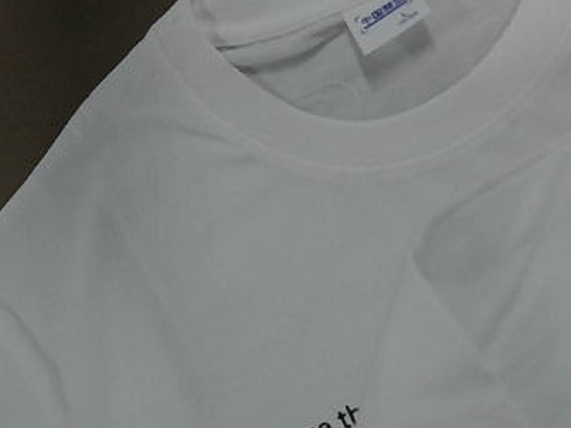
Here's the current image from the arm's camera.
What's the z-distance of the point at [506, 181] from the camera? No need to be exact. Don't use digits.
Thirty-two centimetres.
Please give distance of the point at [160, 128] from the point at [296, 337]. No need to be exact. Don't use digits.
Eleven centimetres.
Is distance camera to the point at [322, 311] smaller than 70 centimetres? Yes or no?
Yes.
Between the point at [69, 327] and the point at [506, 181], what's the distance? No need to be exact. Don't use digits.
Twenty-one centimetres.
camera to the point at [69, 327] distance pls
No need to be exact. Don't use digits.
Thirty-seven centimetres.
